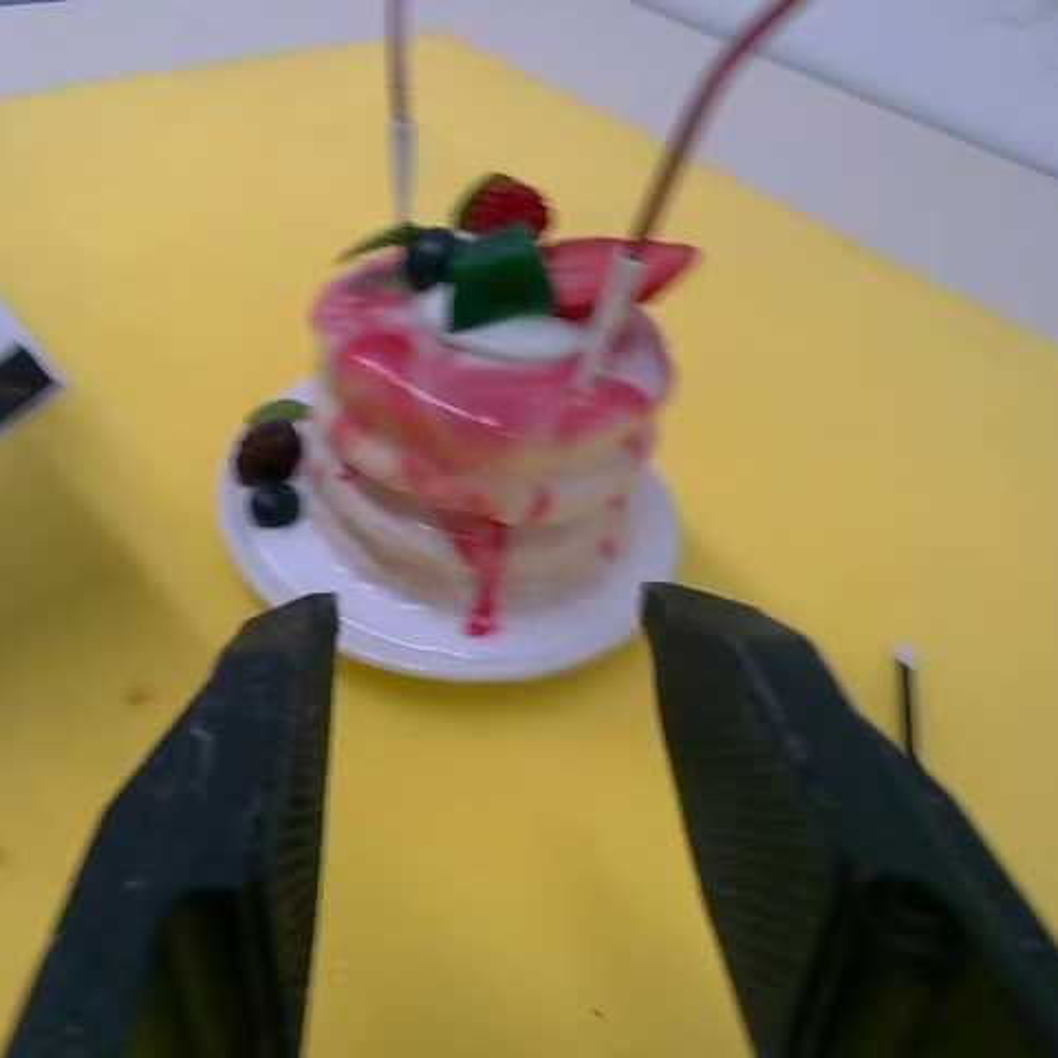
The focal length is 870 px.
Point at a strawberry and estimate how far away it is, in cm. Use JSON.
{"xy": [499, 203], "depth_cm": 19.7}
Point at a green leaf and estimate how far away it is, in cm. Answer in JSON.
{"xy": [391, 236], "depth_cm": 19.9}
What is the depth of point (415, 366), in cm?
18.0
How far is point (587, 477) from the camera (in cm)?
18.8
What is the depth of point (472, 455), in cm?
18.0
